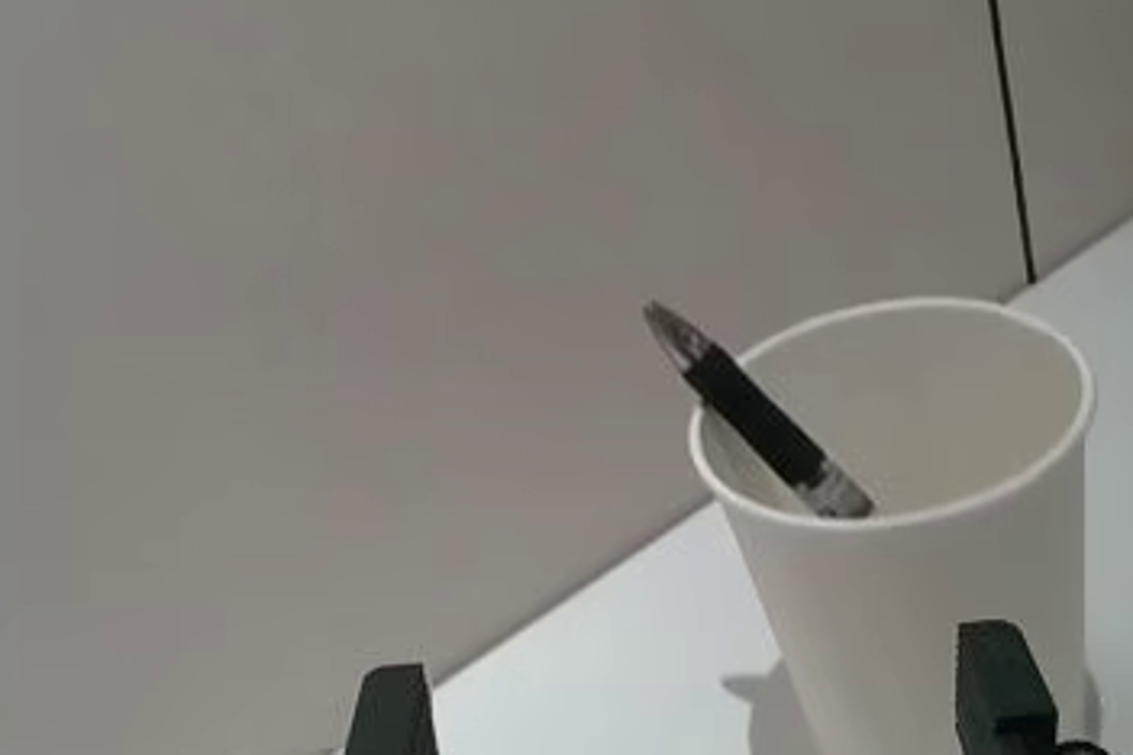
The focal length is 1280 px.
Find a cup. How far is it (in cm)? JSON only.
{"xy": [898, 575], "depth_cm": 24.8}
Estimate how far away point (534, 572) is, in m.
0.427
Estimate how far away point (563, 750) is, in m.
0.371
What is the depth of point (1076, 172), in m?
0.549
